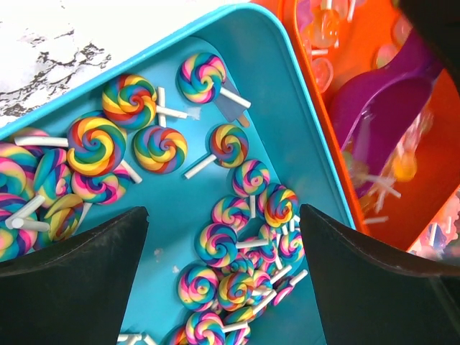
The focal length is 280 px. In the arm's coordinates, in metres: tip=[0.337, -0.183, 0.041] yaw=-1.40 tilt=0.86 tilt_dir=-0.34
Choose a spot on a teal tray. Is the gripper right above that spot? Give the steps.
Teal tray: at (180, 215)
Going straight down, the gripper lands at: (202, 202)
Gap right in the picture ≈ -0.014 m
Gap up in the picture ≈ -0.007 m
Picture right, in the arm's axes = (cos(yaw), sin(yaw)) = (cos(-1.40), sin(-1.40)) = (0.170, -0.985)
Picture up, in the arm's axes = (-sin(yaw), cos(yaw)) = (0.985, 0.170)
Move = gap right * picture right + gap up * picture up = -0.014 * (0.170, -0.985) + (-0.007) * (0.985, 0.170) = (-0.009, 0.013) m
Goal = tip + move = (0.337, -0.183) + (-0.009, 0.013) = (0.328, -0.170) m
Length of the move = sqrt((-0.009)^2 + 0.013^2) = 0.016 m
Lined up (within 0.02 m)? 0.016 < 0.02, so yes
